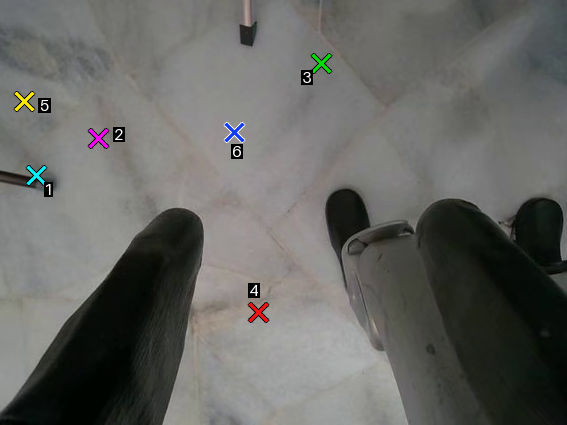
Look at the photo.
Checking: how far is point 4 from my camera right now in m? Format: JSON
{"result_m": 0.637}
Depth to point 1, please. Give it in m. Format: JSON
{"result_m": 0.646}
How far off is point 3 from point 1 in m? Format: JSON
{"result_m": 0.552}
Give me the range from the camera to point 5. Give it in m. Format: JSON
{"result_m": 0.628}
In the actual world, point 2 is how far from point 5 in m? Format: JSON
{"result_m": 0.154}
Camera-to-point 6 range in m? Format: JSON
{"result_m": 0.601}
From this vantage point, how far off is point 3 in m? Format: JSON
{"result_m": 0.572}
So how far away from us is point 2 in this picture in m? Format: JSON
{"result_m": 0.625}
